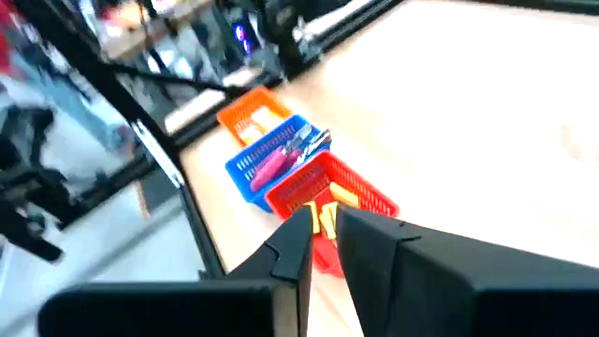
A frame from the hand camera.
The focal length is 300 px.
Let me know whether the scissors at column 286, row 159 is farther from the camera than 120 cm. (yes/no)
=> no
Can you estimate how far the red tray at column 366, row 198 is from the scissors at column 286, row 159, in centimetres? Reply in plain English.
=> They're about 15.0 cm apart.
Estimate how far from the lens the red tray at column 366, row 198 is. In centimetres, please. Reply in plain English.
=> The red tray at column 366, row 198 sits about 37.6 cm away.
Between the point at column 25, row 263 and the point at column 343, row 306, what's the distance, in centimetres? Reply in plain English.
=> The distance is about 266.6 cm.
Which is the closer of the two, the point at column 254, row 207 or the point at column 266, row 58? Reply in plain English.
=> The point at column 254, row 207, it seems.
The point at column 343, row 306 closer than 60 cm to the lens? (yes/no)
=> yes
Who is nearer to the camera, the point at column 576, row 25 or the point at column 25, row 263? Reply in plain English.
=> The point at column 576, row 25.
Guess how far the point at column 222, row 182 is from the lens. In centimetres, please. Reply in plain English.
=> It's about 56.7 cm away.
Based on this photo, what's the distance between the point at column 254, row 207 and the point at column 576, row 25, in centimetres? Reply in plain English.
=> Around 60.6 cm, point to point.
